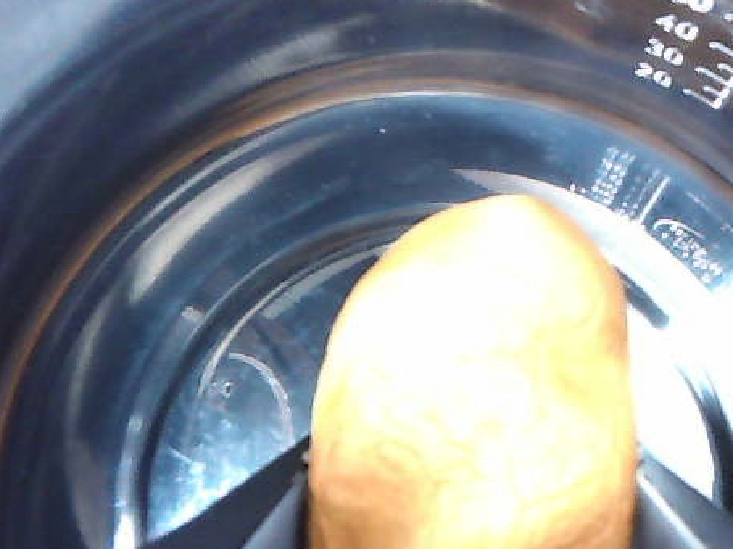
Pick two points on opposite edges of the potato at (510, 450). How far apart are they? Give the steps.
Actual span ≈ 4.6 cm
Edge pixels: (311, 445), (637, 454)
Apparent span = √((637 − 311)² + (454 − 445)²) = 326 px
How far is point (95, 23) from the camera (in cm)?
10.9
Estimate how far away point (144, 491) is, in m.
0.169
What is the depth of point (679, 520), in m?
0.101
